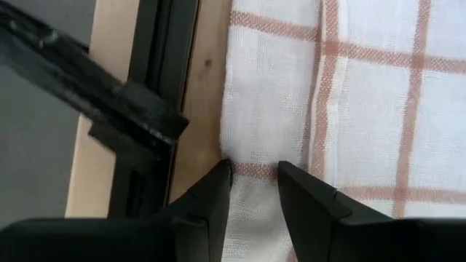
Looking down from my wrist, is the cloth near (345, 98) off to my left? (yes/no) no
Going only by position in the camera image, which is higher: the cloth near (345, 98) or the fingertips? the cloth near (345, 98)
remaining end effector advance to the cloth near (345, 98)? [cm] roughly 1.3 cm
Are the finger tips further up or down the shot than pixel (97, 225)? up
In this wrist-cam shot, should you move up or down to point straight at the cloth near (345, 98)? up
